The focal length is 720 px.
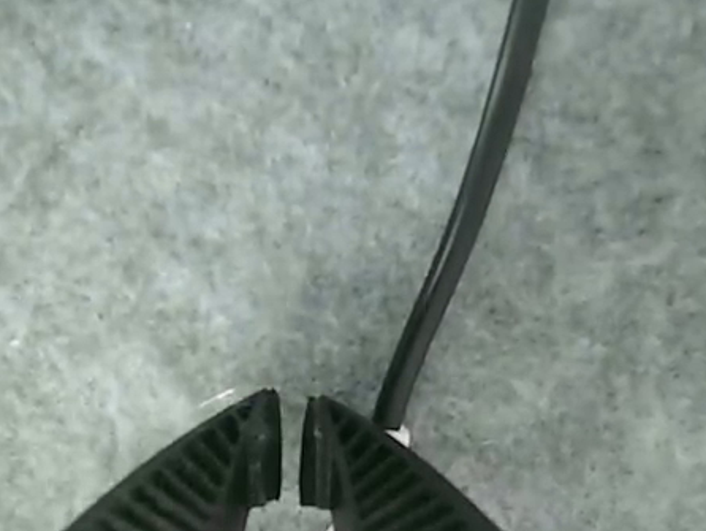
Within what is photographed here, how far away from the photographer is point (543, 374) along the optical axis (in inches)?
5.12

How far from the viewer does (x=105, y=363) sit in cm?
12.3

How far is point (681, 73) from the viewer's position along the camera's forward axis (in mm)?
124

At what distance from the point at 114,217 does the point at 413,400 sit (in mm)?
61

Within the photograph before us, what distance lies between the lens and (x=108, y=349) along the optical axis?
0.12 m

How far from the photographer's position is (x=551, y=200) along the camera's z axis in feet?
0.41

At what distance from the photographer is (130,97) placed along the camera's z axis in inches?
4.62

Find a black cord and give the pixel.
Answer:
[483,173]

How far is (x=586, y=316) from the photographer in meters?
0.13

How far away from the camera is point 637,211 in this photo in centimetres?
12.7

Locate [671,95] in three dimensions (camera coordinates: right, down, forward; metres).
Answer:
(0.053, -0.028, 0.125)

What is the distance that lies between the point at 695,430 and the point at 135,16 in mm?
121

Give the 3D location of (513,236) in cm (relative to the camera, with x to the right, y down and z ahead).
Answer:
(2.8, -0.5, 12.6)

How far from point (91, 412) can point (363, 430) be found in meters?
0.05

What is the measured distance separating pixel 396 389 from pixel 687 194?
0.06 m
